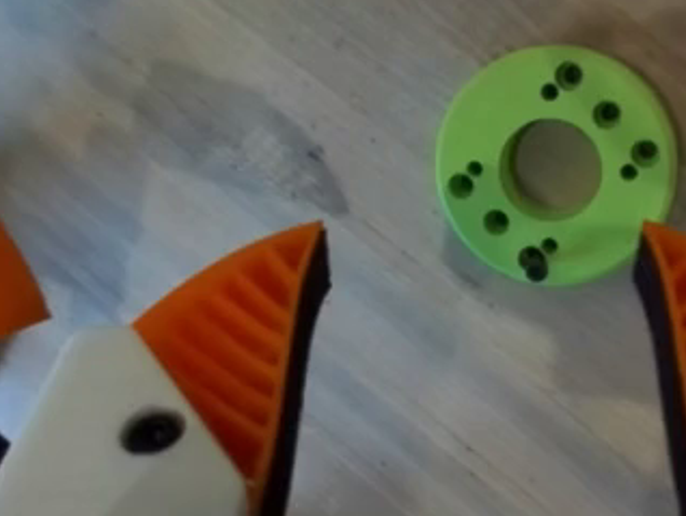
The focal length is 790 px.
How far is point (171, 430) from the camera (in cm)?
12.0
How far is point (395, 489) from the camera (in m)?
0.361
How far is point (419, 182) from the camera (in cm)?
32.1
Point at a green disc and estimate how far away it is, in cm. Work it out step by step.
Location: (546, 247)
Edges: (436, 165), (676, 165)
Size in the image = 676 - 436 = 240 px
Real size ~ 8.7 cm
Distance = focal length * real size / size in the image = 790 * 8.7 / 240 = 28.6 cm
